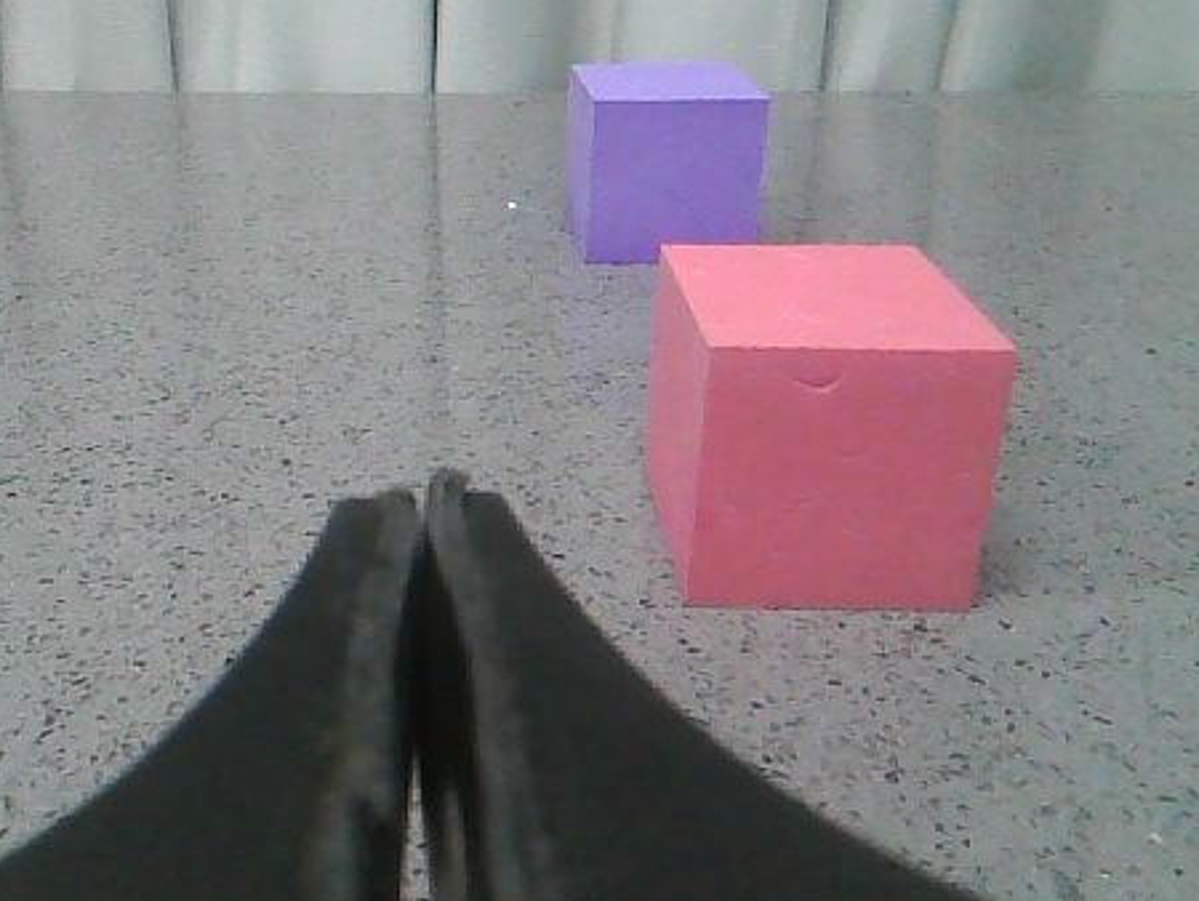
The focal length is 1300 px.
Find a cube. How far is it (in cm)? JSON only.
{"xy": [832, 385], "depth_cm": 25.5}
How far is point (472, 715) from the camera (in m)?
0.084
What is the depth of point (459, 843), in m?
0.088
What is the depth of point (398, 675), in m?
0.091
